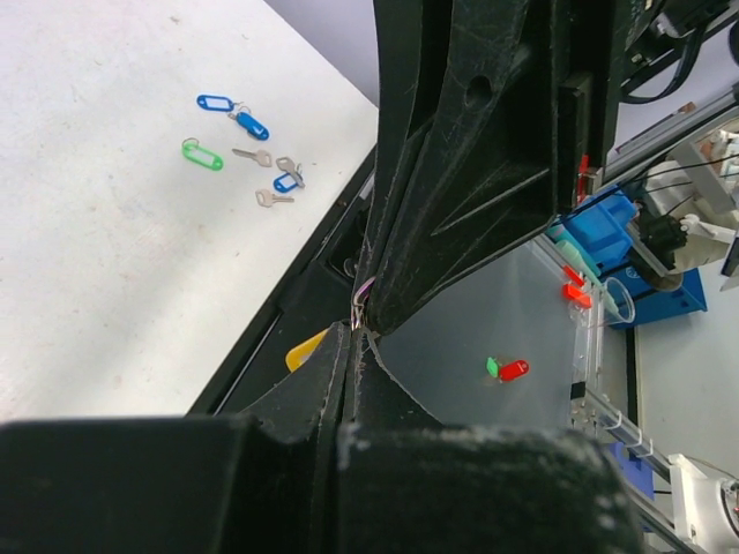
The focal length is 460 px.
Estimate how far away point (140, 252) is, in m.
0.46
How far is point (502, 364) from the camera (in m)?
0.72
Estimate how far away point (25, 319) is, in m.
0.38
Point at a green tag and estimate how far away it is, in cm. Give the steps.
Position in the image: (202, 154)
Endpoints: (182, 143), (220, 169)
Size in pixels = sqrt((220 - 182)^2 + (169 - 143)^2) = 46 px
True size ≈ 5.2 cm
Depth = focal length * true size / size in pixels = 460 * 5.2 / 46 = 52.0 cm
